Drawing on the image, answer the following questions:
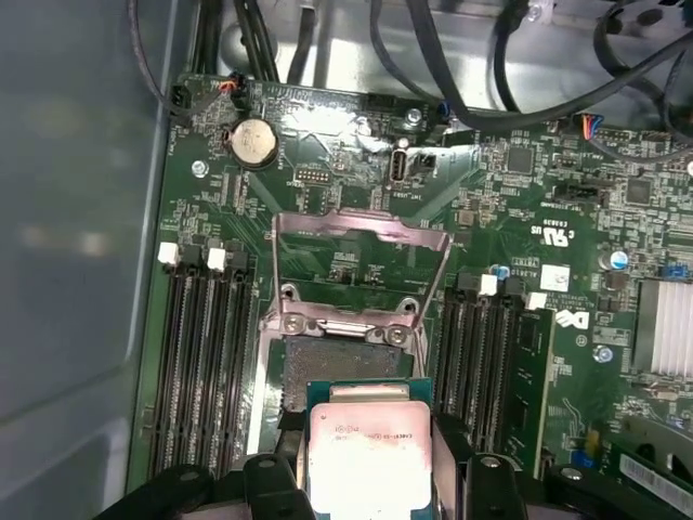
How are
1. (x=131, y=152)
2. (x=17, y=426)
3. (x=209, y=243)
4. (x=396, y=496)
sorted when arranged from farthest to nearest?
(x=209, y=243)
(x=131, y=152)
(x=396, y=496)
(x=17, y=426)

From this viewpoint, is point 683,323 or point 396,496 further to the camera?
point 683,323

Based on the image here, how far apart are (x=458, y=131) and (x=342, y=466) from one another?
0.153 metres

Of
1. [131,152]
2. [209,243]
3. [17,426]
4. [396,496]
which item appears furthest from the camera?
[209,243]

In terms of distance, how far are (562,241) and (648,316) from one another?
0.051 metres

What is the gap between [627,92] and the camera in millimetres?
214

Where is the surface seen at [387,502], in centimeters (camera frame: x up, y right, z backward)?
(-8.3, 1.5, -15.0)

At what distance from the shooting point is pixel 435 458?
0.471 ft

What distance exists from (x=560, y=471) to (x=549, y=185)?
5.40 inches

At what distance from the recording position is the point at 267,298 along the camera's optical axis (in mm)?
197

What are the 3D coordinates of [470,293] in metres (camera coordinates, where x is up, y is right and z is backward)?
(-0.012, 0.056, -0.191)

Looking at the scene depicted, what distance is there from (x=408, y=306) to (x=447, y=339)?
2.3 cm

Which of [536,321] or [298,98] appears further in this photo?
[298,98]

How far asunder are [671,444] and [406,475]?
96 millimetres

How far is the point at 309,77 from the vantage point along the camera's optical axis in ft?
0.703

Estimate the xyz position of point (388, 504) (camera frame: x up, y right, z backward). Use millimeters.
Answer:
(-84, 15, -150)

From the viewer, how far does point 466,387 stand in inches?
7.71

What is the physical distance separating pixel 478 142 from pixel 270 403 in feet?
0.507

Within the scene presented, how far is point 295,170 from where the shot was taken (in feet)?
0.651

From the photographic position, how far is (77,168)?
0.447 ft

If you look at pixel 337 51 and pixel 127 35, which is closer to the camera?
pixel 127 35

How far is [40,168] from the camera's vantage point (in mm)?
118

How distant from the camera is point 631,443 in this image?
0.557ft
